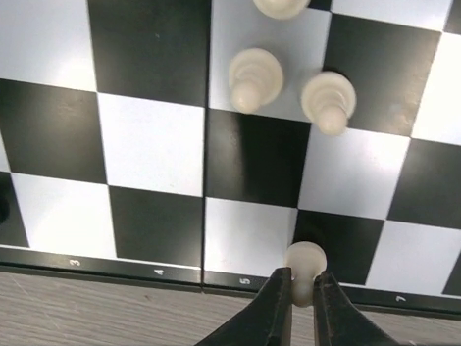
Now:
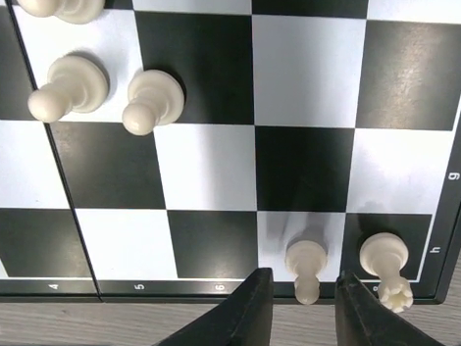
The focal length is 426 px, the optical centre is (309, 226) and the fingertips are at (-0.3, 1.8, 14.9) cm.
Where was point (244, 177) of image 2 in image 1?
[384, 187]
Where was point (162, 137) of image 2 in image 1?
[315, 138]
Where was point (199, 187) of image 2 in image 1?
[336, 191]
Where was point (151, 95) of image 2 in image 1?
[338, 97]
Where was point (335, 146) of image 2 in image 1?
out of view
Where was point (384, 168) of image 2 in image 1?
out of view
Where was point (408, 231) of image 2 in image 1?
out of view
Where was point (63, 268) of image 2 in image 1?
[175, 254]
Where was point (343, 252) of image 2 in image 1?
[454, 268]
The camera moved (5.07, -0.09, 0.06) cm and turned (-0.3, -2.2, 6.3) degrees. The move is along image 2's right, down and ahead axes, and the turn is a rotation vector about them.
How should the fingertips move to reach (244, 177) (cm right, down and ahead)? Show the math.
In image 1: (384, 187)
Lens distortion: small
With the camera's turn undone = (384, 187) rotated by (0.3, 2.2, -6.3) degrees = (396, 175)
Parallax in x = 396 - 244 = 152 px
Pixels from centre = 396 - 309 = 87 px
Depth = (focal length * move right - pixels from centre * move ahead) / parallax = (426 * 5.07 - 87 * 0.06) / 152 = (2159.82 - 5.22) / 152 = 2154.6 / 152 = 14.2 cm
Right of the camera = (x - centre x) * depth / focal length = (244 - 309) * 14.2 / 426 = -2.2 cm
Down from the camera = (y - centre y) * depth / focal length = (177 - 226) * 14.2 / 426 = -1.6 cm
From the fingertips = (right, down, depth) - fingertips = (-2.2, -1.6, 14.2) - (-0.3, 1.8, 14.9) = (-1.9, -3.4, -0.7) cm
Between the fingers? no
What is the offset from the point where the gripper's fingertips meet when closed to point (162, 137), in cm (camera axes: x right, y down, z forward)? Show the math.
In image 1: (315, 138)
Lens distortion: small
With the camera's turn undone = (315, 138) rotated by (0.3, 2.2, -6.3) degrees = (322, 135)
Parallax in x = 322 - 162 = 160 px
Pixels from centre = 322 - 309 = 13 px
Depth = (focal length * move right - pixels from centre * move ahead) / parallax = (426 * 5.07 - 13 * 0.06) / 160 = (2159.82 - 0.78) / 160 = 2159.04 / 160 = 13.5 cm
Right of the camera = (x - centre x) * depth / focal length = (162 - 309) * 13.5 / 426 = -4.7 cm
Down from the camera = (y - centre y) * depth / focal length = (137 - 226) * 13.5 / 426 = -2.8 cm
From the fingertips = (right, down, depth) - fingertips = (-4.7, -2.8, 13.5) - (-0.3, 1.8, 14.9) = (-4.4, -4.6, -1.4) cm
Between the fingers? no
